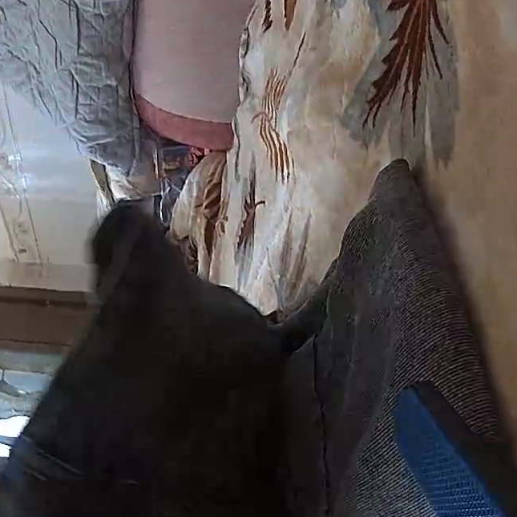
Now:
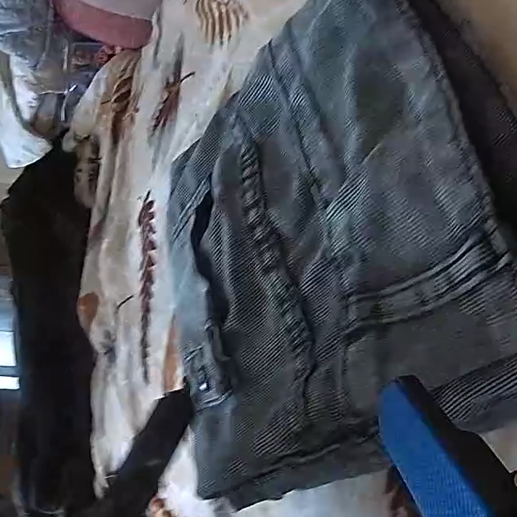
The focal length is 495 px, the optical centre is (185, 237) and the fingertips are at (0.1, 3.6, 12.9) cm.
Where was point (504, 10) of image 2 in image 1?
[504, 244]
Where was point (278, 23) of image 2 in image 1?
[321, 192]
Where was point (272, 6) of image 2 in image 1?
[314, 164]
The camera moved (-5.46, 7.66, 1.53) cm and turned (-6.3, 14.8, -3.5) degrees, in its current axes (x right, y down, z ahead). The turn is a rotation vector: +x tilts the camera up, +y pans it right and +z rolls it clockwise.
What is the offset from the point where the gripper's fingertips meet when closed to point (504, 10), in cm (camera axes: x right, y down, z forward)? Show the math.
In image 1: (504, 244)
Lens distortion: too large to triangulate
Estimated depth ≈ 14.2 cm
Right of the camera ≈ 11.9 cm
Down from the camera ≈ -8.5 cm
From the fingertips = (right, down, depth) − fingertips = (11.9, -8.5, 14.2) − (0.1, 3.6, 12.9) = (11.8, -12.1, 1.3) cm
Between the fingers? no
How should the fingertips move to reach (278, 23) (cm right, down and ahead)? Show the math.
In image 1: (321, 192)
Lens distortion: too large to triangulate
Estimated depth ≈ 30.9 cm
Right of the camera ≈ 6.3 cm
Down from the camera ≈ -14.5 cm
From the fingertips = (right, down, depth) − fingertips = (6.3, -14.5, 30.9) − (0.1, 3.6, 12.9) = (6.2, -18.1, 18.0) cm
Between the fingers? no
